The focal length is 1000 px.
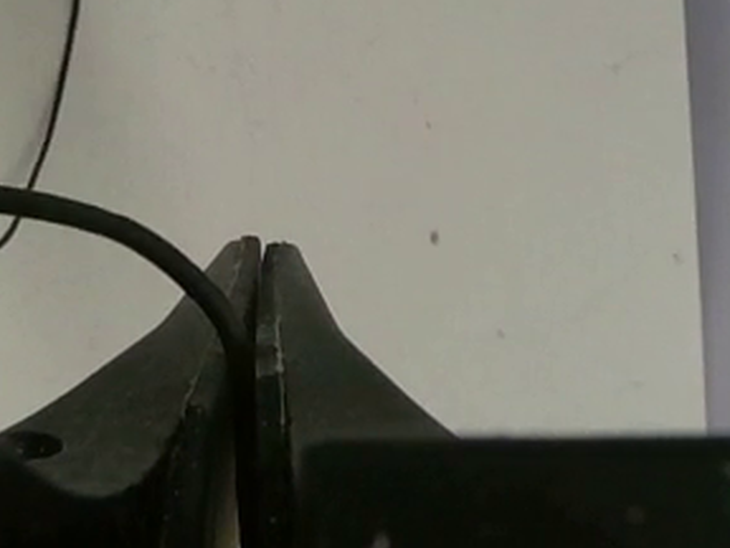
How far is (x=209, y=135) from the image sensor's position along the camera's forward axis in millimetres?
404

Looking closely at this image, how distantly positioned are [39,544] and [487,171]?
480 mm

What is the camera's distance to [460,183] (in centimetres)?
50.0

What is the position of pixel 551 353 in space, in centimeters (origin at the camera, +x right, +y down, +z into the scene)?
(10.2, 4.3, 56.5)

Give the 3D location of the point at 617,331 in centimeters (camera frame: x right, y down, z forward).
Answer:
(14.7, 3.2, 60.1)

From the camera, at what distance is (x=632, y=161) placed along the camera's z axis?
0.585 m

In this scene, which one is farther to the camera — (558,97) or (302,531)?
(558,97)

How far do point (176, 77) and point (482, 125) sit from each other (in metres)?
0.177

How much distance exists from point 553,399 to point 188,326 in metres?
0.485

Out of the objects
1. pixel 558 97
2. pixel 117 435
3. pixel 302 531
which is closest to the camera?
pixel 302 531

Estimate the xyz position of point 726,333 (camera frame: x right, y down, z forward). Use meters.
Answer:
(0.227, 0.036, 0.649)

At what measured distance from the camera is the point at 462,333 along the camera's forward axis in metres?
0.518

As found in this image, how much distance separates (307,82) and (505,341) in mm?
190

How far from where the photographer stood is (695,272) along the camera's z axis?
64.4cm

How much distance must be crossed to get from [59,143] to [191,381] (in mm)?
296

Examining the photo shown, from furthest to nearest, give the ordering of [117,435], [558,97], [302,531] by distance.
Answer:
[558,97]
[117,435]
[302,531]

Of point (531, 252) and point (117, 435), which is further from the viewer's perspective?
point (531, 252)

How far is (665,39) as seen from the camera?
0.588 m

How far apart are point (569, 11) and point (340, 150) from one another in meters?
0.168

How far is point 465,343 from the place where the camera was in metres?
0.521

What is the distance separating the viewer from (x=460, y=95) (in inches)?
19.27

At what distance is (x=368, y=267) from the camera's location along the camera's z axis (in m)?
0.471

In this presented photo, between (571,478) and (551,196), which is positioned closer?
(571,478)
